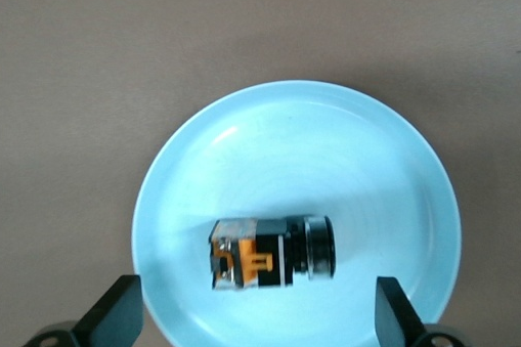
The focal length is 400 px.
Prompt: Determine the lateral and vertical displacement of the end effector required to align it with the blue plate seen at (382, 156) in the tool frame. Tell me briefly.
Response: Go 6.7 cm right and 5.2 cm up.

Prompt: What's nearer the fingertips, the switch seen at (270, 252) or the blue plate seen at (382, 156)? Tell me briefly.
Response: It's the switch that's closer.

